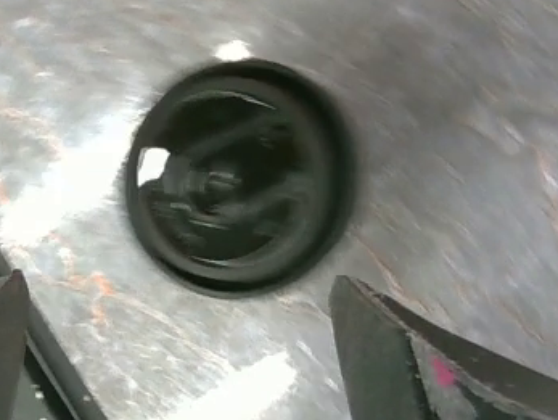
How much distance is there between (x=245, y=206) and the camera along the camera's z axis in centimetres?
21.7

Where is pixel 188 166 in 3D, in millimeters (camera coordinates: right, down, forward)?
(-32, -15, 219)

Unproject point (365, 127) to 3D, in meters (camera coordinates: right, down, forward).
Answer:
(0.041, -0.040, 0.317)

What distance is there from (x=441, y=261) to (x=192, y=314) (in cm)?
12.6

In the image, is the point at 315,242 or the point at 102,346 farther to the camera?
the point at 102,346

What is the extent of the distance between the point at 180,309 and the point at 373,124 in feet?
0.445

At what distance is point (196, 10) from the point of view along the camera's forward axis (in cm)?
32.5

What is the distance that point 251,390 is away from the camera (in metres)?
0.324

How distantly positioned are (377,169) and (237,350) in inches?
4.52

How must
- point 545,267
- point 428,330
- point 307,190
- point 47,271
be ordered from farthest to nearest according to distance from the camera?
point 47,271
point 545,267
point 307,190
point 428,330

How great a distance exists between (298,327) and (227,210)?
123 millimetres

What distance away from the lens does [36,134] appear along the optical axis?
334 millimetres

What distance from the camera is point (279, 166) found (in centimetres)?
21.5

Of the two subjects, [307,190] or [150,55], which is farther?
[150,55]

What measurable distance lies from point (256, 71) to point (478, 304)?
0.165m

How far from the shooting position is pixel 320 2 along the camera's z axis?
31.9 cm

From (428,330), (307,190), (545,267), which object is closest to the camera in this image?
(428,330)

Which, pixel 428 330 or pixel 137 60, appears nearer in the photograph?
pixel 428 330

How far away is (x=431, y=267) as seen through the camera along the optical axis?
315 mm

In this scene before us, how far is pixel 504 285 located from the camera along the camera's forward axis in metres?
0.312

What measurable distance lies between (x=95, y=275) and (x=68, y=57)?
0.396 ft

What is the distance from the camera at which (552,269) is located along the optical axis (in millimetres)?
310

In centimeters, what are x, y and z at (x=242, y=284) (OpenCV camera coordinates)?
(-1.3, 2.6, 22.1)
